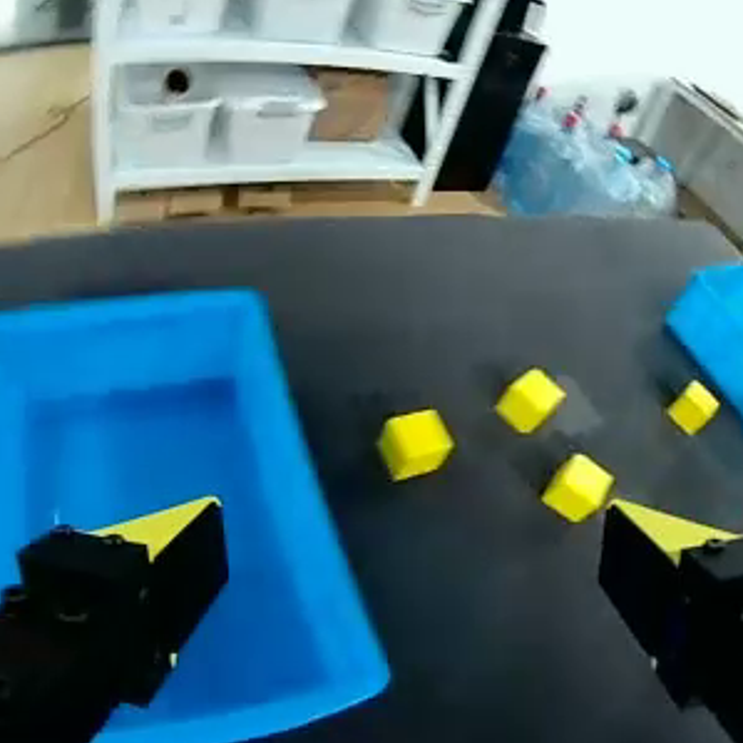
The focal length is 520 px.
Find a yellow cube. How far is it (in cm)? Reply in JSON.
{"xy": [413, 443], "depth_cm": 31.2}
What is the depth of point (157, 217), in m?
1.465
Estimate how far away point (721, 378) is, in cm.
48.5
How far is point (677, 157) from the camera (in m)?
2.968
